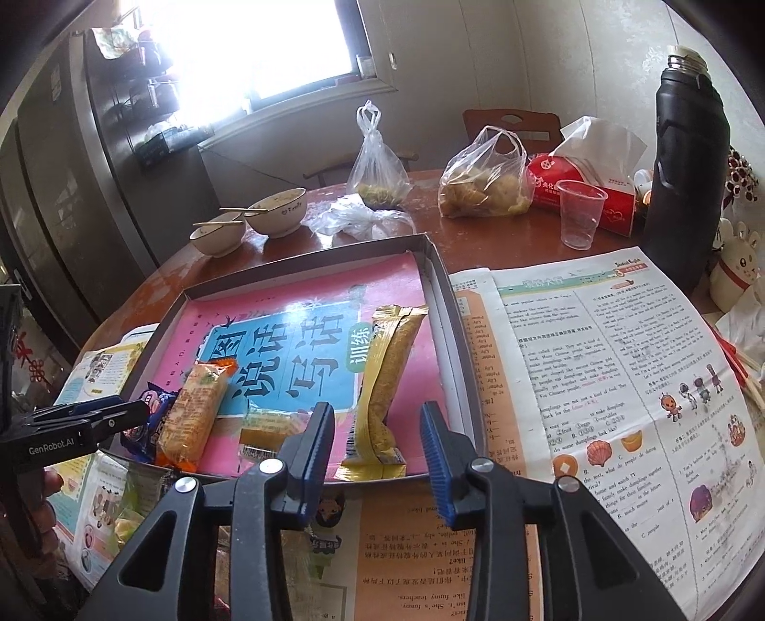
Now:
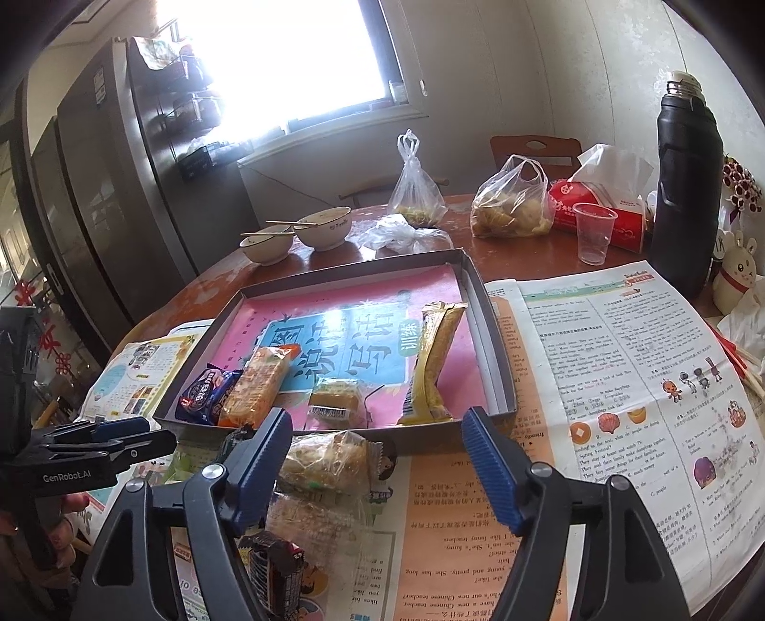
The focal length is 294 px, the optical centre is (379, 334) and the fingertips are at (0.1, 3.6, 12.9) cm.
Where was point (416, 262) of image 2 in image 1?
[372, 251]
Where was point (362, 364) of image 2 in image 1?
[304, 382]
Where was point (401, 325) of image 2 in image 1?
[351, 330]
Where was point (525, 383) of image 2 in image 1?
[500, 405]
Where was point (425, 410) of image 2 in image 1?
[371, 455]
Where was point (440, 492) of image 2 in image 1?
[395, 544]
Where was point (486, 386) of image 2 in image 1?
[451, 409]
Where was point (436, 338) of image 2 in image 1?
[385, 359]
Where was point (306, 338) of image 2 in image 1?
[247, 349]
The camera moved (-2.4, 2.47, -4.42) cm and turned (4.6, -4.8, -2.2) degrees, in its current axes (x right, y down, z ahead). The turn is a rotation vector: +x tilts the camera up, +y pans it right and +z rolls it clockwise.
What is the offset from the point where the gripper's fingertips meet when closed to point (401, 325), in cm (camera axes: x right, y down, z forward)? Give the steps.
In image 1: (351, 330)
Lens distortion: small
With the camera's turn undone = (351, 330) rotated by (-4.6, 4.8, 2.2) degrees = (375, 353)
Shift in y = 353 - 325 = 28 px
Pixels from centre = 353 - 334 = 19 px
Depth = (focal length · move down - pixels from centre · move ahead) / shift = (294 · 2.47 - 19 · (-4.42)) / 28 = (726.18 - (-83.98)) / 28 = 810.16 / 28 = 28.9 cm
Right of the camera = (x - centre x) · depth / focal length = (401 - 379) · 28.9 / 294 = 2.2 cm
Down from the camera = (y - centre y) · depth / focal length = (325 - 334) · 28.9 / 294 = -0.9 cm
Offset = (right, down, depth) - fingertips = (2.2, -0.9, 28.9) - (0.1, 3.6, 12.9) = (2.1, -4.5, 16.0) cm
If I closed now, would that point be between the fingertips? no
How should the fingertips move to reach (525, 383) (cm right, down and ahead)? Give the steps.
In image 1: (500, 405)
Lens distortion: large, but it mostly cancels out here
With the camera's turn undone = (500, 405) rotated by (-4.6, 4.8, 2.2) degrees = (530, 439)
Shift in y = 439 - 383 = 56 px
Pixels from centre = 439 - 334 = 105 px
Depth = (focal length · move down - pixels from centre · move ahead) / shift = (294 · 2.47 - 105 · (-4.42)) / 56 = (726.18 - (-464.1)) / 56 = 1190.28 / 56 = 21.3 cm
Right of the camera ≈ 11.8 cm
Down from the camera ≈ 3.9 cm
Offset = (right, down, depth) - fingertips = (11.8, 3.9, 21.3) - (0.1, 3.6, 12.9) = (11.7, 0.3, 8.4) cm
If I closed now, would that point be between the fingertips? no
